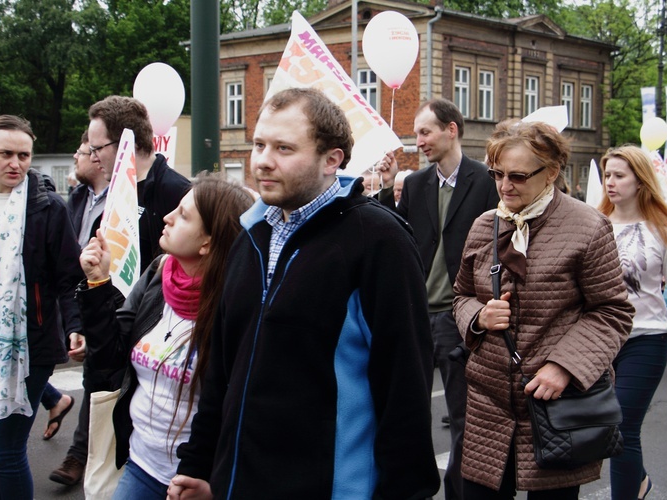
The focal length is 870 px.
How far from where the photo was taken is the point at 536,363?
3.34 metres

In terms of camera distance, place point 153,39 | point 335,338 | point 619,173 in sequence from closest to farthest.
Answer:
point 335,338 < point 619,173 < point 153,39

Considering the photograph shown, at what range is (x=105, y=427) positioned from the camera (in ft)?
10.9

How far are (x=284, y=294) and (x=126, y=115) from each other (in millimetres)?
2331

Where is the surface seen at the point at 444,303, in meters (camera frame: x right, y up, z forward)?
(0.67, -0.32, 5.24)

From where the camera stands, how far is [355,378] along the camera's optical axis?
2.58 m

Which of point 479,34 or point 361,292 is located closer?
point 361,292

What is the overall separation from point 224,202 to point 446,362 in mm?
2210

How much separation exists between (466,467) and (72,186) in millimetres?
16106

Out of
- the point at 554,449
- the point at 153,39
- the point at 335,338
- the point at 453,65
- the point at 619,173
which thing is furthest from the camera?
the point at 153,39

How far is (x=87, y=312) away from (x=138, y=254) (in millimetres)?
521

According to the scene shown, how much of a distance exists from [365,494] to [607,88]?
43504 millimetres

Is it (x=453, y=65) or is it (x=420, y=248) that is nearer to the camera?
(x=420, y=248)

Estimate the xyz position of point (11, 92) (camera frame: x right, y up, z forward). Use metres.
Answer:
(-17.74, 8.68, 47.99)

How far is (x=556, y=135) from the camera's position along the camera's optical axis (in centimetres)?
352

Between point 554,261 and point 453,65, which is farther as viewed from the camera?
point 453,65

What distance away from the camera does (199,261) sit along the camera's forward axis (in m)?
3.23

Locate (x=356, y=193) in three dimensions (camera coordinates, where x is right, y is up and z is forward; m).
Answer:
(0.07, 0.17, 2.66)

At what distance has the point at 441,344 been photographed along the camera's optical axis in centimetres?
524

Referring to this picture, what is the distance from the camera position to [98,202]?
205 inches

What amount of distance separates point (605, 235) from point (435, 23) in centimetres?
3201

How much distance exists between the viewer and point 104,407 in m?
3.31

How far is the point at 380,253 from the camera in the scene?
2.53 m
